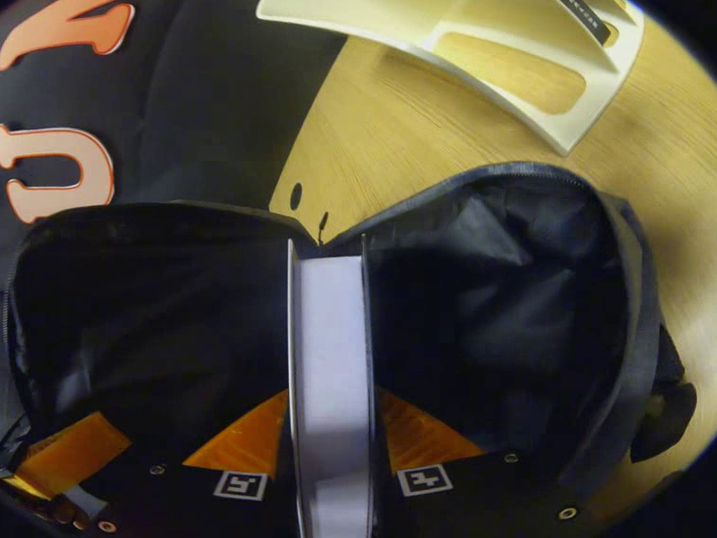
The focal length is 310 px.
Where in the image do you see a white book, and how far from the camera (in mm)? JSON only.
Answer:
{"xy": [328, 345], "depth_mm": 115}

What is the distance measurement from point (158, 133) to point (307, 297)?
0.548 meters

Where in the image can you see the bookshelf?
(498, 32)

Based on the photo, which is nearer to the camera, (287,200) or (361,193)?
(361,193)

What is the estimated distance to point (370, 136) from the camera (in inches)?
14.24

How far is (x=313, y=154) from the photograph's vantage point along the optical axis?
504mm

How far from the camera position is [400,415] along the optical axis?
0.350 feet

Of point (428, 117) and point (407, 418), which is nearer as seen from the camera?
point (407, 418)

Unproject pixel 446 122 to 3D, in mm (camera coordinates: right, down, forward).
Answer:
(91, -161, 256)

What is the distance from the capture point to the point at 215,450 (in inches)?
2.87

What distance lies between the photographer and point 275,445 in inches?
3.25

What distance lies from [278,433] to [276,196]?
65.8cm

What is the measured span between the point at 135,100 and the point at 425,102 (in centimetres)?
47.7

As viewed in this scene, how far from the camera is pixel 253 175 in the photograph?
622mm

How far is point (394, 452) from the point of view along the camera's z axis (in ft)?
0.260

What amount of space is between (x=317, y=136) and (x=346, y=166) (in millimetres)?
145

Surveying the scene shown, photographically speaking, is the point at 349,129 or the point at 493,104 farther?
the point at 349,129

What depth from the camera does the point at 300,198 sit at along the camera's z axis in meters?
0.542

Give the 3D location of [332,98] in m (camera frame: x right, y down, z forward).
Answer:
(-0.035, -0.339, 0.451)
